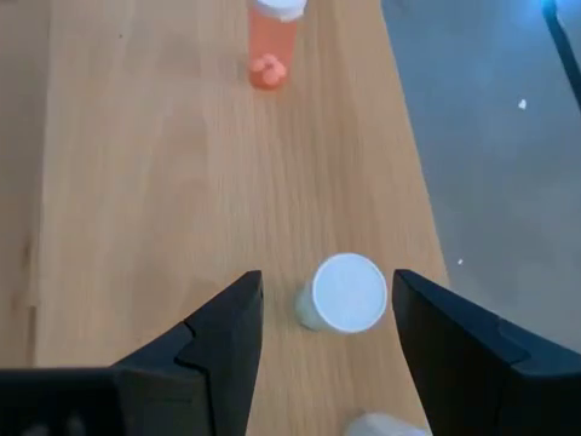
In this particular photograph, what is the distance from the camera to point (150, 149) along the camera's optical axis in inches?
7.88

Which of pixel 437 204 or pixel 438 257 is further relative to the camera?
pixel 437 204

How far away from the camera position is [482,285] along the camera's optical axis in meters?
1.244

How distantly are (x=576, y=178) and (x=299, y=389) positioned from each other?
1.635 meters

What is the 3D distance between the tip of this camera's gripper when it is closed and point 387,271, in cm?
9.6

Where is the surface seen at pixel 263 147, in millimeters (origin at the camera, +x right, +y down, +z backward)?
(-14, -37, -208)

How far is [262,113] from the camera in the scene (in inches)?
8.41

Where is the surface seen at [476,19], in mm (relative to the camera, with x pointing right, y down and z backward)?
(753, -802, -1559)

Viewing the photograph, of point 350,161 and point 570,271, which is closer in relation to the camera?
point 350,161

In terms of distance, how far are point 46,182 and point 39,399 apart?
185 millimetres

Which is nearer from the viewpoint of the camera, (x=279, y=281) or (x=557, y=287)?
(x=279, y=281)

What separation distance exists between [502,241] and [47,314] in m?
1.394

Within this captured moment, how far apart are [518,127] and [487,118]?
128 millimetres

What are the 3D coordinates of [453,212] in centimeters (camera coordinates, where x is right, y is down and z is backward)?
(54.7, -1.8, -130.3)

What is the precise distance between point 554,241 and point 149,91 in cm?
150.0

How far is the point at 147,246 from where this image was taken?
0.611ft

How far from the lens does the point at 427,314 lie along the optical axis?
82 millimetres

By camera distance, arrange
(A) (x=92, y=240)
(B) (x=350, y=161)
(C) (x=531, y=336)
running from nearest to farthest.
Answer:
1. (C) (x=531, y=336)
2. (A) (x=92, y=240)
3. (B) (x=350, y=161)

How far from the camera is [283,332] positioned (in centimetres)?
18.3

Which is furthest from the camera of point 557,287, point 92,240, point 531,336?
point 557,287

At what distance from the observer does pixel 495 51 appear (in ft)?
5.004

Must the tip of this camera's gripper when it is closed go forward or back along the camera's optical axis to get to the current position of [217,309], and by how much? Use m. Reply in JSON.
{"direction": "back", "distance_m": 0.029}

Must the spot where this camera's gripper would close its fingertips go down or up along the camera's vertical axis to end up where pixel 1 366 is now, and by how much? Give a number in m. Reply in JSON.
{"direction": "down", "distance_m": 0.092}

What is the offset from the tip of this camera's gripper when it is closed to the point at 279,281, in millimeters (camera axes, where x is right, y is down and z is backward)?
(-18, 12, -80)

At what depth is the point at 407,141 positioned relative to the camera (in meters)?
0.220

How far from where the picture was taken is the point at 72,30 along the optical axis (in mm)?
214

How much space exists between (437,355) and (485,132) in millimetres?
1536
